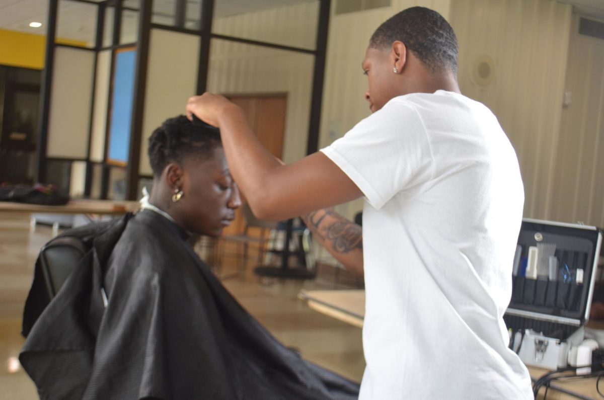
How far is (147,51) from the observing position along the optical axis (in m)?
5.82

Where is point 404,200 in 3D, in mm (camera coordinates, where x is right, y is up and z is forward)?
(153, -1, 1020)

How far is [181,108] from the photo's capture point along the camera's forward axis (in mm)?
6020

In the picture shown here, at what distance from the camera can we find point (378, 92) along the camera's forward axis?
1125 mm

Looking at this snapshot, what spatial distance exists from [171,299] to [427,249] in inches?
28.7

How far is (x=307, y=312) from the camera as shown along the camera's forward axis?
5414 mm

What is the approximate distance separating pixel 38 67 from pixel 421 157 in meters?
11.8

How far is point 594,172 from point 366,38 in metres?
3.06

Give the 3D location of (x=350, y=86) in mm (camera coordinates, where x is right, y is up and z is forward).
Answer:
(528, 1244, 7480)

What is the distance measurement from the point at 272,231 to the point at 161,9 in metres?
3.22

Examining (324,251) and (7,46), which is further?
(7,46)

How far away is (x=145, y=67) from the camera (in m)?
5.84

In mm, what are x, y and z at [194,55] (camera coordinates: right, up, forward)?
(-960, 1290, 6086)

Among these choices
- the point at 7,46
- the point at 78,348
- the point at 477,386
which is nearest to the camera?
the point at 477,386

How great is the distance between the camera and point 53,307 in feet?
4.59

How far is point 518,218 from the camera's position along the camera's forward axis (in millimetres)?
1095

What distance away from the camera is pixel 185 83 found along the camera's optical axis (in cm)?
606

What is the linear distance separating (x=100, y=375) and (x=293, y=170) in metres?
0.64

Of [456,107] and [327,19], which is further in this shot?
[327,19]

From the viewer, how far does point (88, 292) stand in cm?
147

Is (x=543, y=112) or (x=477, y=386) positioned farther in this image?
(x=543, y=112)

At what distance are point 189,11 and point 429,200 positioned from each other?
18.0 feet

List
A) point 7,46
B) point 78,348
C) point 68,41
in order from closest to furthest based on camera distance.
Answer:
point 78,348, point 68,41, point 7,46
